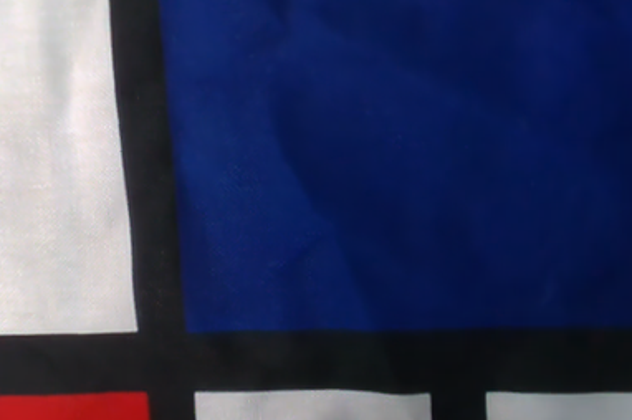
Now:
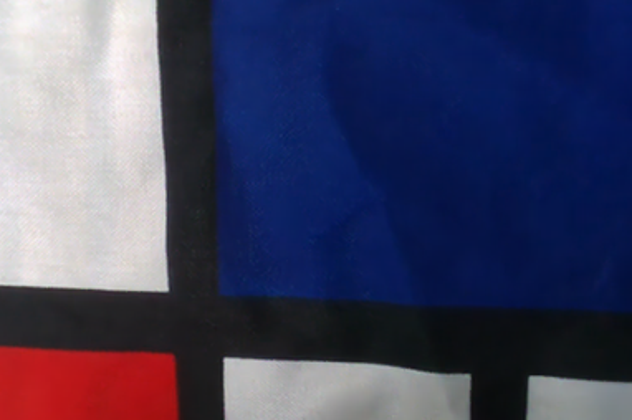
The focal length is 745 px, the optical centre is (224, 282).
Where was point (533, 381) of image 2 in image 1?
[491, 397]
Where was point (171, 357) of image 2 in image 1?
[143, 396]
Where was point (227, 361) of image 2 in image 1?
[198, 395]
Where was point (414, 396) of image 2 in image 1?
[378, 418]
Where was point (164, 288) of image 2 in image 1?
[133, 328]
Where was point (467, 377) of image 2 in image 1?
[427, 397]
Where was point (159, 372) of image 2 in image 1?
[133, 411]
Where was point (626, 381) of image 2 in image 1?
[577, 391]
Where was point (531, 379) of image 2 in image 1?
[489, 395]
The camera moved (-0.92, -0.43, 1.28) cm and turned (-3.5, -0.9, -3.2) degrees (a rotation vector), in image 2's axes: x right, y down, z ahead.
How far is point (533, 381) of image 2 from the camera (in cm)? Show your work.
In image 1: (491, 397)
Lens distortion: small
With the camera's turn undone = (491, 397) rotated by (3.5, 0.9, 3.2) degrees = (496, 366)
Disparity in x = 496 - 533 = -37 px
Pixels from centre = 496 - 224 = 272 px
Depth = (focal length * move right - pixels from centre * move ahead) / disparity = (745 * (-0.92) - 272 * 1.28) / (-37) = (-685.4 - 348.16) / (-37) = -1033.56 / (-37) = 27.9 cm
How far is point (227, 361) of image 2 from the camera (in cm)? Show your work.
In image 1: (198, 395)
Lens distortion: small
With the camera's turn undone = (198, 395) rotated by (3.5, 0.9, 3.2) degrees = (205, 348)
Disparity in x = 205 - 227 = -22 px
Pixels from centre = 205 - 224 = -19 px
Depth = (focal length * move right - pixels from centre * move ahead) / disparity = (745 * (-0.92) - (-19) * 1.28) / (-22) = (-685.4 - (-24.32)) / (-22) = -661.08 / (-22) = 30.0 cm
